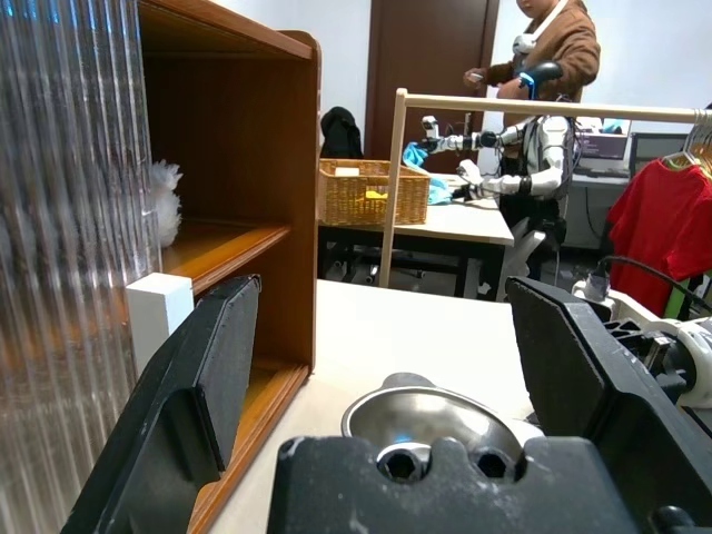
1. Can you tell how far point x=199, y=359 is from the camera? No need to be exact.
Approx. 74mm.
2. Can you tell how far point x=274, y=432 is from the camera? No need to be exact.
Approx. 391mm.
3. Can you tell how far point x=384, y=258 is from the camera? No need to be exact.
Approx. 1042mm.
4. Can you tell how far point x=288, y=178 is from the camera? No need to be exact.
Approx. 404mm.
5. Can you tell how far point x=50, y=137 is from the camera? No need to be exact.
Approx. 153mm.
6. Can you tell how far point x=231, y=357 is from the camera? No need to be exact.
Approx. 87mm.
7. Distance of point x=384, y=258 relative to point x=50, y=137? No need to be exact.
Approx. 906mm.
